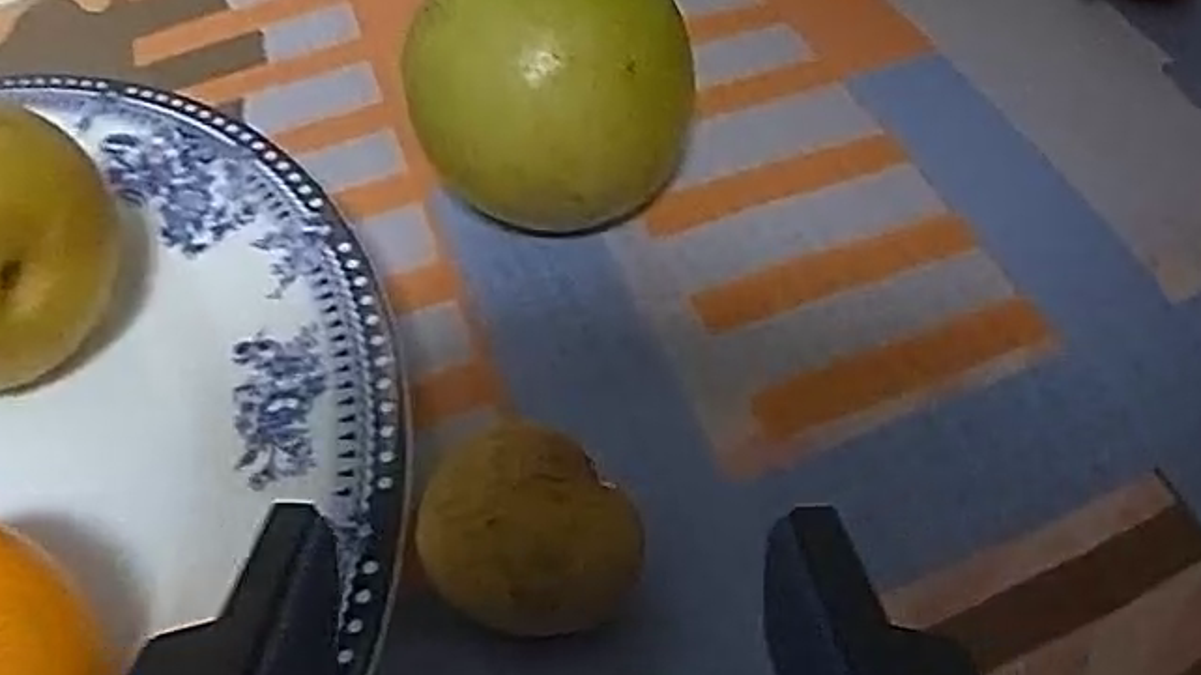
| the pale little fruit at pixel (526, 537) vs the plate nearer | The pale little fruit. |
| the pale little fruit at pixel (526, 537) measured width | 29 millimeters. |
